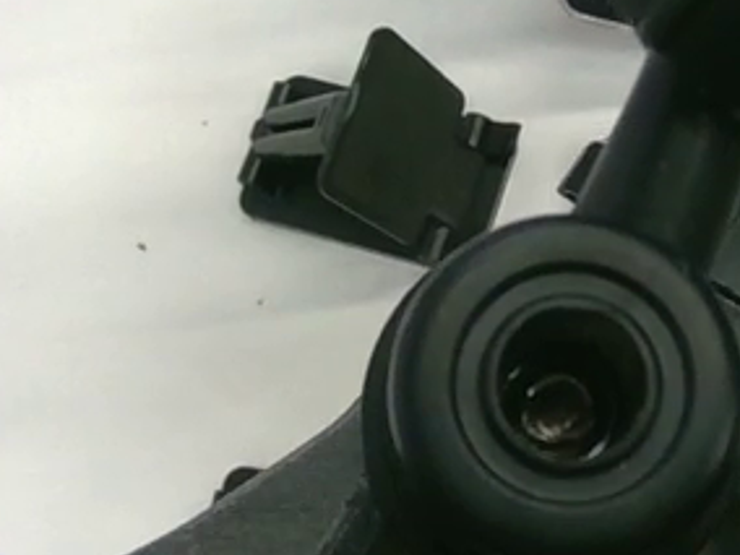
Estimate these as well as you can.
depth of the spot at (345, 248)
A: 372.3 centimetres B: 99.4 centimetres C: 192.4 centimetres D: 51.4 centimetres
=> D: 51.4 centimetres
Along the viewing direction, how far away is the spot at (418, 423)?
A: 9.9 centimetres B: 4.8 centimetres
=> A: 9.9 centimetres
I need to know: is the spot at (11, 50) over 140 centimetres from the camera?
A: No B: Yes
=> A: No
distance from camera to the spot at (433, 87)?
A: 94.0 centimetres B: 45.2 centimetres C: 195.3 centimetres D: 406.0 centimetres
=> B: 45.2 centimetres
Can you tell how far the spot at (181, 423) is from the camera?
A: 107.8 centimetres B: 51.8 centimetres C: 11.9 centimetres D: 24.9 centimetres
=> B: 51.8 centimetres
